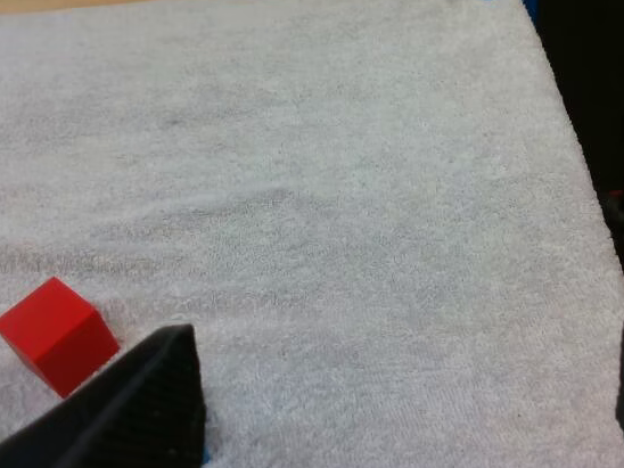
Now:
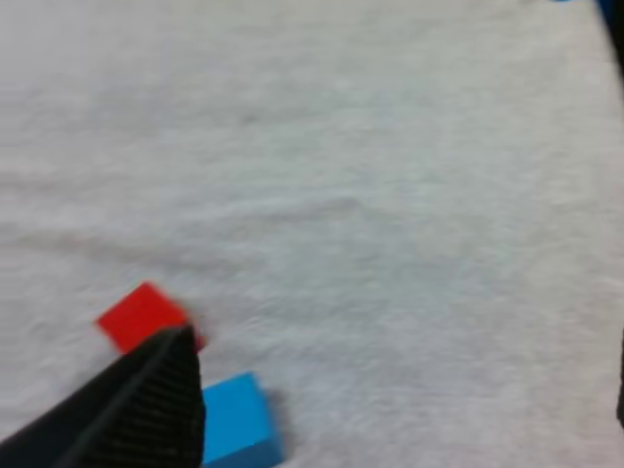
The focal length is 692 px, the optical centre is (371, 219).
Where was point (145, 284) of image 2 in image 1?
[50, 279]
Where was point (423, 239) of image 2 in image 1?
[357, 222]
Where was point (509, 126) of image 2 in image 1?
[441, 111]
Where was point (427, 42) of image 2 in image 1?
[355, 42]
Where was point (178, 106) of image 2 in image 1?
[96, 115]
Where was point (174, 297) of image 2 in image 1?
[88, 300]
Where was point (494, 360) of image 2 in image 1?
[437, 333]
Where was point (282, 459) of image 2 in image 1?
[209, 457]
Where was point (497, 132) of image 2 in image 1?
[429, 117]
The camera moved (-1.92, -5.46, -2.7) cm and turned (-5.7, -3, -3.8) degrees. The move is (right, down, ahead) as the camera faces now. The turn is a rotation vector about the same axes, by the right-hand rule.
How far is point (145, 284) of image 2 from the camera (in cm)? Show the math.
In image 1: (50, 279)
Lens distortion: small
With the camera's turn undone = (50, 279) rotated by (5.7, 3, 3.8) degrees = (93, 190)
Parallax in y = 190 - 284 = -94 px
Pixels from centre = 190 - 219 = -29 px
Depth = (focal length · move down - pixels from centre · move ahead) / parallax = (692 · (-5.46) - (-29) · (-2.7)) / (-94) = (-3778.32 - 78.3) / (-94) = -3856.62 / (-94) = 41.0 cm
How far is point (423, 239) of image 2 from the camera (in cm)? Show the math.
In image 1: (357, 222)
Lens distortion: small
With the camera's turn undone = (357, 222) rotated by (5.7, 3, 3.8) degrees = (395, 153)
Parallax in y = 153 - 239 = -86 px
Pixels from centre = 153 - 219 = -66 px
Depth = (focal length · move down - pixels from centre · move ahead) / parallax = (692 · (-5.46) - (-66) · (-2.7)) / (-86) = (-3778.32 - 178.2) / (-86) = -3956.52 / (-86) = 46.0 cm
